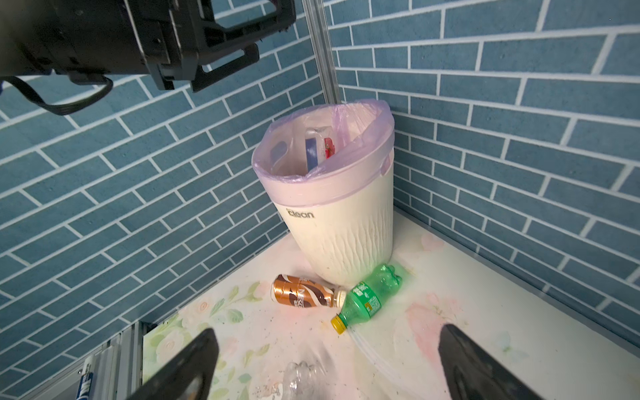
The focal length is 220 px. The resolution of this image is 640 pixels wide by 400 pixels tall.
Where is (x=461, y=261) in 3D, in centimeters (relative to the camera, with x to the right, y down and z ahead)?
(29.9, 10.8, 49.7)

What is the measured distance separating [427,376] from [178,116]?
661mm

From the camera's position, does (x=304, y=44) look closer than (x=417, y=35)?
No

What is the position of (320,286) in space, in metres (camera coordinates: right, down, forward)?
(-0.011, 0.159, 0.500)

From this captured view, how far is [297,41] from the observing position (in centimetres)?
55.3

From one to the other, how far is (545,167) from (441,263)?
0.838ft

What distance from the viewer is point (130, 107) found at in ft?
1.406

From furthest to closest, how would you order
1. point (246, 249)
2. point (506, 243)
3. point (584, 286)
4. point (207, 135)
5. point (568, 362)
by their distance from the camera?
point (246, 249)
point (207, 135)
point (506, 243)
point (584, 286)
point (568, 362)

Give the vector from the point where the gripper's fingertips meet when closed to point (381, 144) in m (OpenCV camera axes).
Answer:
(0.083, -0.140, 0.239)

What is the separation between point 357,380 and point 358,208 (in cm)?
28.0

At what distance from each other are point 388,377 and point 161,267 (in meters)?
0.581

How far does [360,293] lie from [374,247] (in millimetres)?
87

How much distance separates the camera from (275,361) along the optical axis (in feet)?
1.471

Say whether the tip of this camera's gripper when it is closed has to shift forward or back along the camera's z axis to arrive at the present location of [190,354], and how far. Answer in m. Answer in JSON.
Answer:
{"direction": "back", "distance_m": 0.017}

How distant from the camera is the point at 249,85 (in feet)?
1.742

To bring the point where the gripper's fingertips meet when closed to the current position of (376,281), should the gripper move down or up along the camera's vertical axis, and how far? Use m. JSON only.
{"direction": "down", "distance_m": 0.085}

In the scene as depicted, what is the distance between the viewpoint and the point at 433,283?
480mm

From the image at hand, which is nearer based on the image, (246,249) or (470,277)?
(470,277)

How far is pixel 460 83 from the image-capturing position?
1.198 feet

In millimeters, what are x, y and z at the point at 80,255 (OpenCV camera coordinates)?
(-519, 90, 477)

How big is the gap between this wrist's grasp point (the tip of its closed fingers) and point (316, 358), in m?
0.404

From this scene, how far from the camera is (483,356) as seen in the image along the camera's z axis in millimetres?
76

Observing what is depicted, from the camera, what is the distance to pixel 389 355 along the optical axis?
409 millimetres

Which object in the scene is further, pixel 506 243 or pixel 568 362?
pixel 506 243

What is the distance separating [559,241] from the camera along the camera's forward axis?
1.187 feet

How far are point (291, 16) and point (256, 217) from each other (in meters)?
0.572

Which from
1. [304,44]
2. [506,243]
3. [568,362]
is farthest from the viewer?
[304,44]
